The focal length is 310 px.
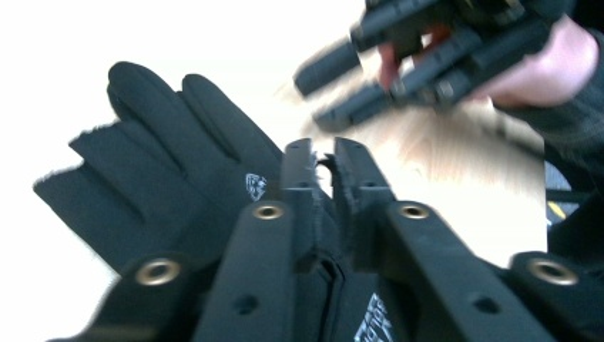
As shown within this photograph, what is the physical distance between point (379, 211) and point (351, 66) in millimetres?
128

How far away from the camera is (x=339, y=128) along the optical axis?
17.2 centimetres

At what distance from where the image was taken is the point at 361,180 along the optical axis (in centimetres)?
8.4

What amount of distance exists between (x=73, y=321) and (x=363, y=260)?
11.8 centimetres

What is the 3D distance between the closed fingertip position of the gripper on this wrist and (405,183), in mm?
125

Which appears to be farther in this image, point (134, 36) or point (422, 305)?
point (134, 36)

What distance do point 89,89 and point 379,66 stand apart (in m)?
0.225

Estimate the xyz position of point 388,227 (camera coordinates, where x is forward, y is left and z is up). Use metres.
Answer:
(0.073, -0.020, -0.013)

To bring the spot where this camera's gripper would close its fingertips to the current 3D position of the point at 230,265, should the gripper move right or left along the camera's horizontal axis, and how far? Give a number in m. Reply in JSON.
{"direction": "left", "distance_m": 0.023}

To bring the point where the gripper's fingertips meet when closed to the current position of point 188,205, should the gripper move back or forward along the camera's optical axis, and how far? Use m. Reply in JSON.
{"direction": "forward", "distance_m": 0.044}

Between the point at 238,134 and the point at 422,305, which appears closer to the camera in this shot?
the point at 422,305

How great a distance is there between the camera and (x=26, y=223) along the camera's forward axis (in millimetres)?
131

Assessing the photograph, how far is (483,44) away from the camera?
0.498ft

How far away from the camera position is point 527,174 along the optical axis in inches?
10.69

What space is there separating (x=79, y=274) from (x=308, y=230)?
0.359ft

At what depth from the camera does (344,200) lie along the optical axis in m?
0.088

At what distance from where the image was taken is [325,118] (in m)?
0.167

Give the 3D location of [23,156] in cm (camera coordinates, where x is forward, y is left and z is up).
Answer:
(14.4, 13.1, 0.7)

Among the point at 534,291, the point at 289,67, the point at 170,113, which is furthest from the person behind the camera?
the point at 289,67

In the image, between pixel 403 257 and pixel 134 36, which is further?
pixel 134 36

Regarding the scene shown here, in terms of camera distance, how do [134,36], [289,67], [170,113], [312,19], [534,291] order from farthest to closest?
[312,19]
[289,67]
[134,36]
[170,113]
[534,291]

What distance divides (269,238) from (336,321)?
106 mm

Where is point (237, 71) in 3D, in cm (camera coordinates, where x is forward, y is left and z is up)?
(21.9, 4.6, 7.0)

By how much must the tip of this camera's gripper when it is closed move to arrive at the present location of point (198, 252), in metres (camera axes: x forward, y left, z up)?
(0.033, 0.058, -0.036)

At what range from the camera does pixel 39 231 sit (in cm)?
13.1

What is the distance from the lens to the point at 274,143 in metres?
0.193

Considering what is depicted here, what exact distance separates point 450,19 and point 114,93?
0.194m
